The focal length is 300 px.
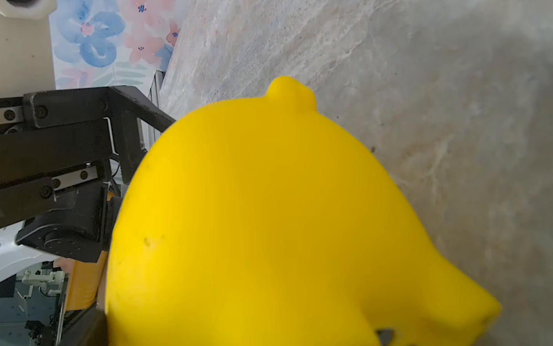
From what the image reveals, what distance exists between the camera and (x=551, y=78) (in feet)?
0.327

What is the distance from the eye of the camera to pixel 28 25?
0.486ft

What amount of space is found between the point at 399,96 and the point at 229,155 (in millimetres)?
89

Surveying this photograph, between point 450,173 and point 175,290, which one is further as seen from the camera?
point 450,173

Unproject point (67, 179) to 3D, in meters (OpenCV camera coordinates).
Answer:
(-0.137, 0.004, 0.179)

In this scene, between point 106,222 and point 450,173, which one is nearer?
point 450,173

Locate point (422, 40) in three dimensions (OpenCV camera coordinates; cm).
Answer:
(5.6, -5.0, 13.1)

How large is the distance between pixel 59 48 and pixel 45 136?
1.330ft

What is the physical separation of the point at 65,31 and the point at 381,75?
20.45 inches

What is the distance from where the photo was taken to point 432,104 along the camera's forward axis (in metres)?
0.125

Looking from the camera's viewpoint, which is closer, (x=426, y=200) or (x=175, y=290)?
(x=175, y=290)

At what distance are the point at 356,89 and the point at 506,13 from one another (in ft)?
0.187

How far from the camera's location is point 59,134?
0.170 m

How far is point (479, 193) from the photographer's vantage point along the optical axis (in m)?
0.110

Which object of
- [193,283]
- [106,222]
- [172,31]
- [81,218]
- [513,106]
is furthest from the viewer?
[172,31]

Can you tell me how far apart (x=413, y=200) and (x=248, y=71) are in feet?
0.542

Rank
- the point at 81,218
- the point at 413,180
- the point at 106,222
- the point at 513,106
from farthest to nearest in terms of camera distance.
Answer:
the point at 106,222 > the point at 81,218 > the point at 413,180 > the point at 513,106

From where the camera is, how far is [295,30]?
19.9cm

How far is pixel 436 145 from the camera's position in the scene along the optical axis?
0.122 metres

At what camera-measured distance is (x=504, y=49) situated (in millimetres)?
109

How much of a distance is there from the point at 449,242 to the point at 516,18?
0.069 meters

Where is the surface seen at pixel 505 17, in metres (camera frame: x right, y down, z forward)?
(0.071, -0.047, 0.110)

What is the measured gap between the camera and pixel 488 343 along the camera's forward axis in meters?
0.105
